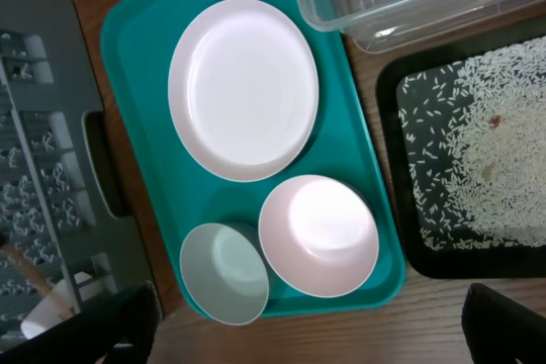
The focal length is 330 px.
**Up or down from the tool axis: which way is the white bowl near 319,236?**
Down

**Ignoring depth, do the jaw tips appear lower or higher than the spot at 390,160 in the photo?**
Lower

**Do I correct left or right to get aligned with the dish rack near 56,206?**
Left

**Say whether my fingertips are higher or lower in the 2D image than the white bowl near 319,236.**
Lower

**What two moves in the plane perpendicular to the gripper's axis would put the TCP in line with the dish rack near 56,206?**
306 millimetres left; 120 millimetres down

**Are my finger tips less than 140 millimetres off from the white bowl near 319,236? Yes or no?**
No

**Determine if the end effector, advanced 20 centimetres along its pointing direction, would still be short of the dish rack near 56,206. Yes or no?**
Yes

